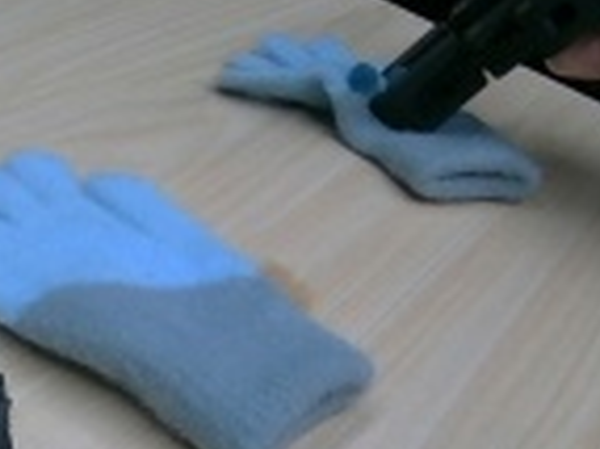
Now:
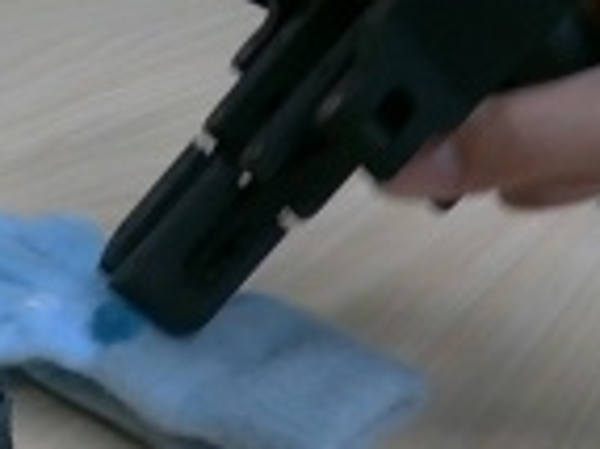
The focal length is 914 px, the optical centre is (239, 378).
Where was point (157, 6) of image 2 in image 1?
out of view
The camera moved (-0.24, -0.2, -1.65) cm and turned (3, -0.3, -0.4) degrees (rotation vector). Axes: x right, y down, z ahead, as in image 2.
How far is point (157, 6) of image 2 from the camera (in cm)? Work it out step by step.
In image 1: out of view, so can't triangulate
Depth by eye ≈ 50.5 cm
